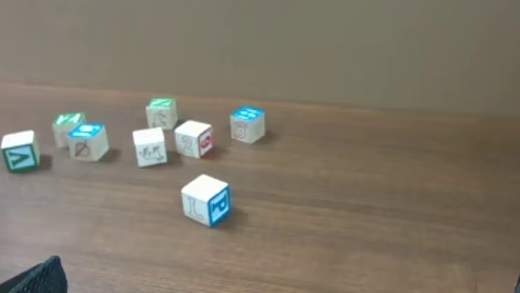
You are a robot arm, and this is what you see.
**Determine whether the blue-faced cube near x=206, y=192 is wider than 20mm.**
Yes

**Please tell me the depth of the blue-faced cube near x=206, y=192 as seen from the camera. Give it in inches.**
Approximately 15.7in.

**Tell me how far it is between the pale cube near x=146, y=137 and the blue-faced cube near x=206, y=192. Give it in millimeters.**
I get 129mm.

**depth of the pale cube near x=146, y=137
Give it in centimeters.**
The pale cube near x=146, y=137 sits about 49.2cm away.

